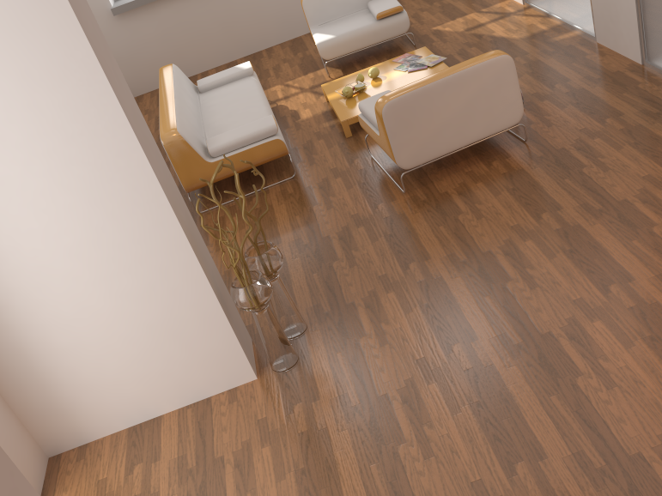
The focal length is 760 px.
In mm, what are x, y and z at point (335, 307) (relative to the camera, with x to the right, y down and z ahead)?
(24, 327, 4163)

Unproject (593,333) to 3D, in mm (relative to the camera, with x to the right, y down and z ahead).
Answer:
(1173, 381, 3352)

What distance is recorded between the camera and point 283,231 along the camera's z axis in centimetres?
509

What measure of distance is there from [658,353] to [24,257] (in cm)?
273

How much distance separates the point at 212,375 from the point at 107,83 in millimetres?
1511

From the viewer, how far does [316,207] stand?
5230 mm

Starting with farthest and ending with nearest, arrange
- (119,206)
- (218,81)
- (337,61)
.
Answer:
(337,61), (218,81), (119,206)

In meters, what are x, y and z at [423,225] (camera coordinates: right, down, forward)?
(0.56, -0.14, 4.58)

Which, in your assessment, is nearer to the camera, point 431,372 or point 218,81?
point 431,372

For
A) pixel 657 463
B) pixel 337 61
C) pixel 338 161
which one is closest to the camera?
pixel 657 463

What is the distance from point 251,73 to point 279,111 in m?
0.43

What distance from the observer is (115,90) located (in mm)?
3115

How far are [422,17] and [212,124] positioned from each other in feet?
10.1

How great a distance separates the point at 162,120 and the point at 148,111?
2844mm

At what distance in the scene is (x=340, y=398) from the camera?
3533mm

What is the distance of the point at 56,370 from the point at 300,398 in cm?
116

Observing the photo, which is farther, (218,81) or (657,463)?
(218,81)

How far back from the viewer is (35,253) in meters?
3.34

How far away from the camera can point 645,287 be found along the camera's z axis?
3492mm

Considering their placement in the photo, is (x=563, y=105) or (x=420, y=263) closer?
(x=420, y=263)

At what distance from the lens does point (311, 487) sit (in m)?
3.13

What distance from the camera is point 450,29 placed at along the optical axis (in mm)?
7501

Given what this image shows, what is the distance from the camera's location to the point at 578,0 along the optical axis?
620 cm
